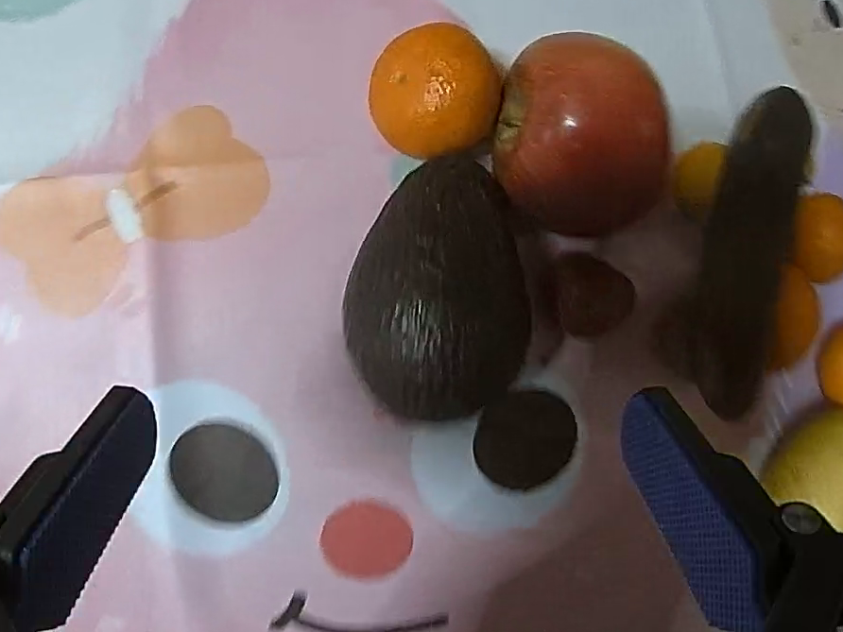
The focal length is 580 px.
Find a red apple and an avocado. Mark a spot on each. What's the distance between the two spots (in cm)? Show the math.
Red apple: at (583, 126), depth ~ 15.5 cm
Avocado: at (436, 292), depth ~ 15.5 cm
Difference across the image ~ 6.2 cm
Depth difference = 15.5 - 15.5 = 0.0 cm
Total distance = sqrt(difference across the image**2 + depth difference**2) = sqrt(6.2**2 + 0.0**2) = 6.2 cm
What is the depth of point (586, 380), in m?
0.21
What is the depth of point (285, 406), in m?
0.20
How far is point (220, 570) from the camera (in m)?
0.19
